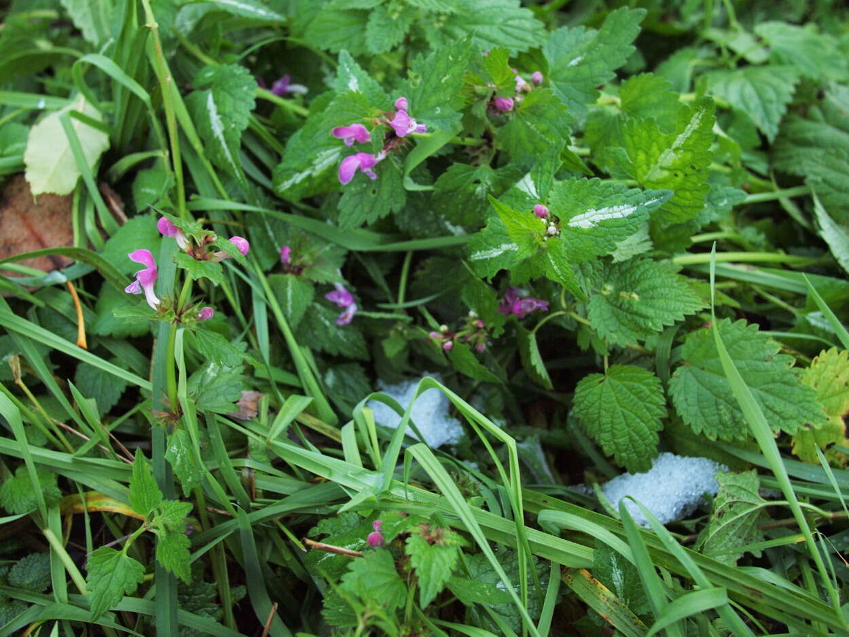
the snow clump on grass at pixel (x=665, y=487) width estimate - 3 cm
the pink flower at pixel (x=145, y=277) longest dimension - 2 cm
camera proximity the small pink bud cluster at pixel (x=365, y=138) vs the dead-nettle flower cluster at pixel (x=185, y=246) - the dead-nettle flower cluster
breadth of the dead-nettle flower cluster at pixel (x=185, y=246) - 4 cm
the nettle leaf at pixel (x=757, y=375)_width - 5 cm
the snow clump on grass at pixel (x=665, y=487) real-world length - 5 cm
